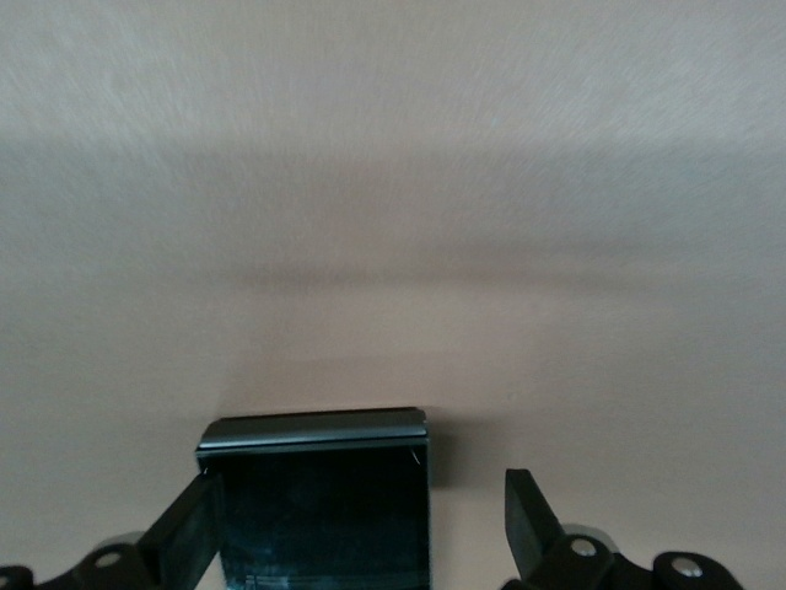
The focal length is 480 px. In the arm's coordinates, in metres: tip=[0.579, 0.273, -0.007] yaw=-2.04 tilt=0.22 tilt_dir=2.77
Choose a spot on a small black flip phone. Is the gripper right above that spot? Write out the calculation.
Small black flip phone: pixel (319, 492)
Spot straight below the gripper: (366, 480)
Offset right in the picture: about -0.013 m
Offset up in the picture: about 0.007 m (measured parallel to the ground, though from here the point appears below the landing spot)
Picture right, in the arm's axes = (cos(yaw), sin(yaw)) = (cos(-2.04), sin(-2.04)) = (-0.452, -0.892)
Picture up, in the arm's axes = (-sin(yaw), cos(yaw)) = (0.892, -0.452)
Move = offset right * picture right + offset up * picture up = -0.013 * (-0.452, -0.892) + 0.007 * (0.892, -0.452) = (0.012, 0.008) m
New position = tip + move = (0.579, 0.273) + (0.012, 0.008) = (0.591, 0.281) m
Distance to move = sqrt(0.012^2 + 0.008^2) = 0.014 m
Lined up (within 0.02 m)? 0.014 < 0.02, so yes
